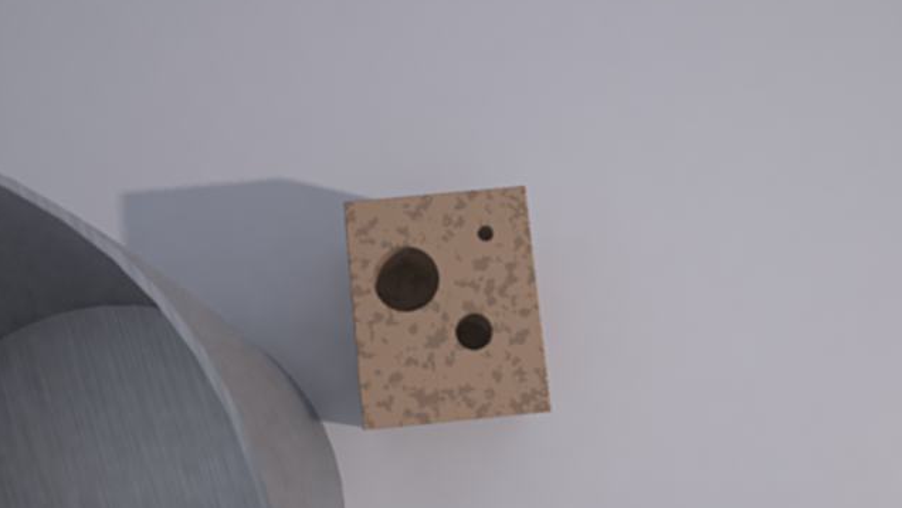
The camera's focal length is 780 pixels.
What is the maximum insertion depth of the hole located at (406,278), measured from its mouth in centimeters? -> 2.8
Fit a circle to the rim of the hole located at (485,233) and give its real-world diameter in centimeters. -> 0.5
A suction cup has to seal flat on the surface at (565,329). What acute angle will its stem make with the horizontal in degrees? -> 90
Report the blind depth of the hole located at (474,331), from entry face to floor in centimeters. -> 2.0
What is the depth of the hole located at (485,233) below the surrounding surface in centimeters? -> 0.6
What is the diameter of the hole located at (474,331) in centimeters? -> 1.1
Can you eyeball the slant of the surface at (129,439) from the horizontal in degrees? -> 0
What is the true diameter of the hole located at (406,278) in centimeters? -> 1.9
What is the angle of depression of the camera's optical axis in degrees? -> 78
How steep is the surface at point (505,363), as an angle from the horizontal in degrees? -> 0
